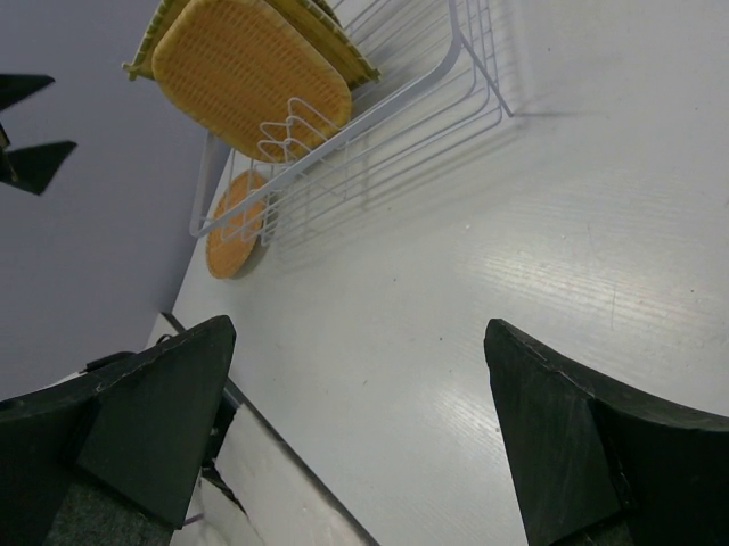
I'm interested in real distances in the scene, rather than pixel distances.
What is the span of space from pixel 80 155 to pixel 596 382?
0.87 metres

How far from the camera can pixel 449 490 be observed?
1.099ft

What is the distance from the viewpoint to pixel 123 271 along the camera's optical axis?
2.687ft

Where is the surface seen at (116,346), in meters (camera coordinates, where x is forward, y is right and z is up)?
(0.842, -0.488, -0.143)

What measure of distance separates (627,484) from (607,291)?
255mm

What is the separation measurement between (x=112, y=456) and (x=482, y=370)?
29.5 cm

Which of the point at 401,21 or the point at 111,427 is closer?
the point at 111,427

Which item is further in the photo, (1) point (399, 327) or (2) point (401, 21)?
(2) point (401, 21)

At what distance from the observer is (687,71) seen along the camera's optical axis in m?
0.29

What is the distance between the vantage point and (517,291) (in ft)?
1.10

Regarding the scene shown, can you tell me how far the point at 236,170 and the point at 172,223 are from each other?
0.18m

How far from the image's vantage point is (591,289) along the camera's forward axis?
0.30 meters

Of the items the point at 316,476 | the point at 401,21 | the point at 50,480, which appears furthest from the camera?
the point at 401,21

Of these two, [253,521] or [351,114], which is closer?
[253,521]

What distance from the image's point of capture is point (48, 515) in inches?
2.67

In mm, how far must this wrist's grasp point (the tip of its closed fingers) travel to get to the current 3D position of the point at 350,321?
320

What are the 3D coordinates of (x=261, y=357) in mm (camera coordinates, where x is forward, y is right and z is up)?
(576, -145, -112)

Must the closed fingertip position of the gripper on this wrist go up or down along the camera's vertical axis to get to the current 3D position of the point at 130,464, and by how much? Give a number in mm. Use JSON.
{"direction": "down", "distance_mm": 20}

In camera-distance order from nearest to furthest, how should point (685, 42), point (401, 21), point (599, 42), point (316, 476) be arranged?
point (685, 42) → point (599, 42) → point (316, 476) → point (401, 21)

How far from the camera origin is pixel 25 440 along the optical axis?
62 mm

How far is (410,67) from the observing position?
0.50 meters

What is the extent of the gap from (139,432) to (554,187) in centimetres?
32.3

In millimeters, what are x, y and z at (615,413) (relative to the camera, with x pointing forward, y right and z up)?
(71, 39, -23)

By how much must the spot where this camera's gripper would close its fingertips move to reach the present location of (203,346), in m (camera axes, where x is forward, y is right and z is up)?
(-0.025, -0.042, -0.002)

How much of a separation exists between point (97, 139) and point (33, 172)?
0.885ft

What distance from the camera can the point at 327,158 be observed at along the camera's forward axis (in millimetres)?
581

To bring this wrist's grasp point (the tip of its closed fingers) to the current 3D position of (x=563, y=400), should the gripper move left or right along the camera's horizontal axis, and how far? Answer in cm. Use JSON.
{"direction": "right", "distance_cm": 4.2}
